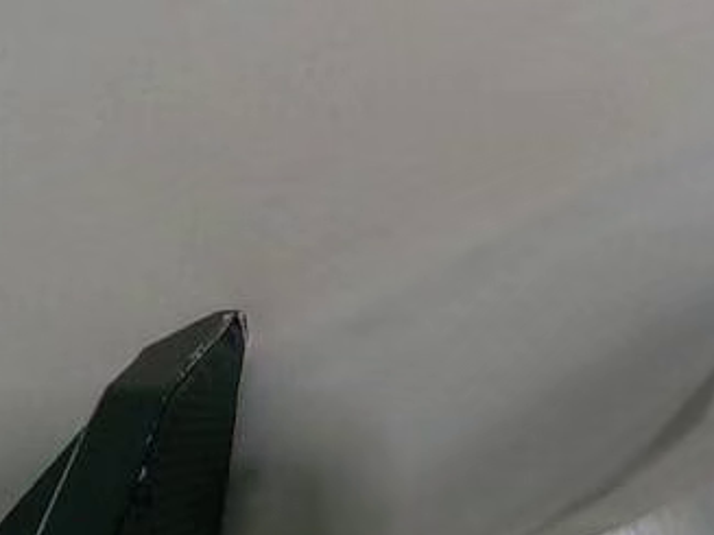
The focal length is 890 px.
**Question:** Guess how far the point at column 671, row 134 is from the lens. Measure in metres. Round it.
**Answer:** 0.12

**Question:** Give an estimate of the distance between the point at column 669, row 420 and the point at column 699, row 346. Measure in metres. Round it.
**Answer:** 0.01

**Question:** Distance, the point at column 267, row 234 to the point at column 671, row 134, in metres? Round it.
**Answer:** 0.06

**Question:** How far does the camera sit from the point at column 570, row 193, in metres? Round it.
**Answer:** 0.11

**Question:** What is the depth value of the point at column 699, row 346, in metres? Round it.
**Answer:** 0.12

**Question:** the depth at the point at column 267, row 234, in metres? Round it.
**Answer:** 0.11

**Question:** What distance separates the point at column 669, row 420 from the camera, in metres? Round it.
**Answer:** 0.11

